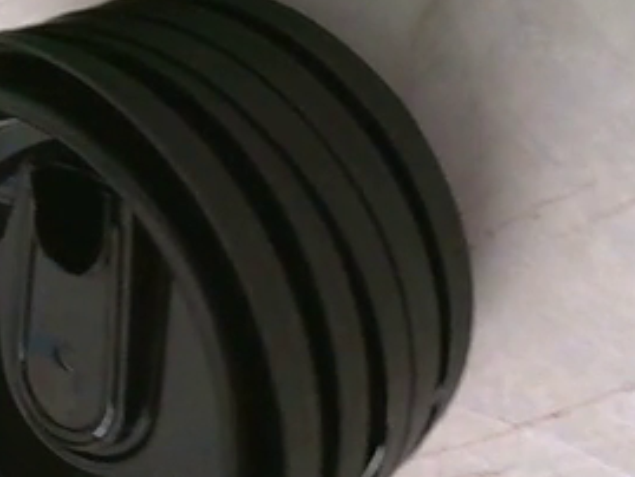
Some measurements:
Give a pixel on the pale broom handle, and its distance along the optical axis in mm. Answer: not found
